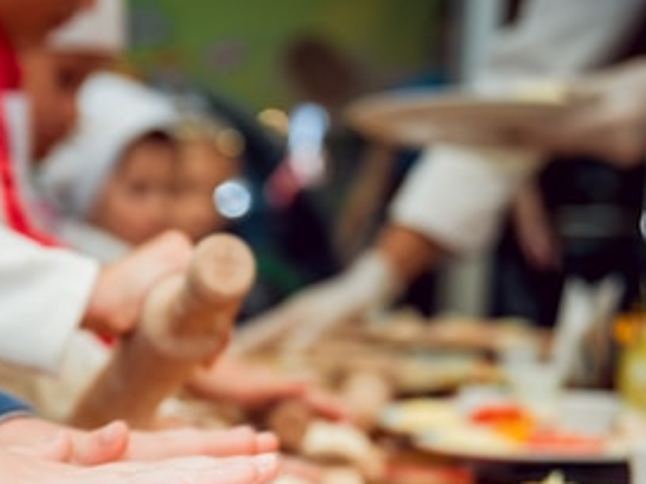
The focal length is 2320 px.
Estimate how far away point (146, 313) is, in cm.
166.9
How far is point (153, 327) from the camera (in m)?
1.654
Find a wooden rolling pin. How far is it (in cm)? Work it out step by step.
Location: (172, 334)
Edge pixels: (94, 427), (246, 246)
Span in pixels = √((246 - 94)² + (427 - 246)²) = 236 px
Actual span ≈ 16.9 cm
Depth = focal length · actual span / span in pixels = 2320 · 16.9 / 236 = 166.1 cm
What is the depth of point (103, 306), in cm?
172.3
